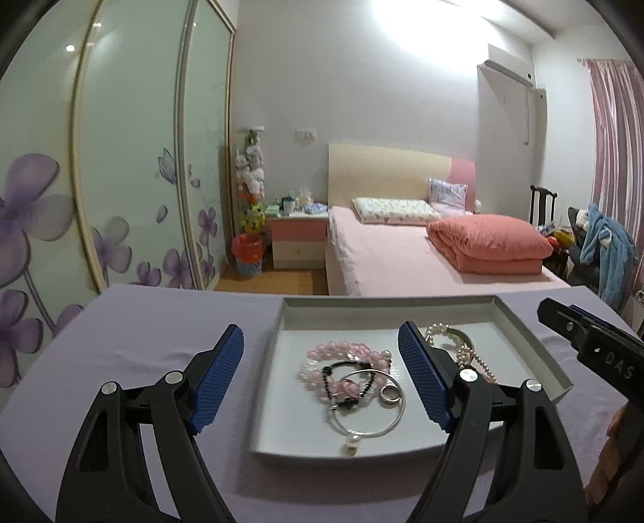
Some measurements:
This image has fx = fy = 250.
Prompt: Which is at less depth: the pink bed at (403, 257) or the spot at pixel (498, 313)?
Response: the spot at pixel (498, 313)

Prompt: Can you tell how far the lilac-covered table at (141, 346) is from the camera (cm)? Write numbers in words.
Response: twenty-four centimetres

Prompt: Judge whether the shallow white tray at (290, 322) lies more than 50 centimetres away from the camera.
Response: no

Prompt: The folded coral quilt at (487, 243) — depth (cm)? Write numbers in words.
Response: one hundred two centimetres

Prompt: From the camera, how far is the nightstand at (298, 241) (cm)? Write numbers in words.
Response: one hundred ninety-three centimetres

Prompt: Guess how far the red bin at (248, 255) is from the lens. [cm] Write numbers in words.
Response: one hundred eighty-five centimetres

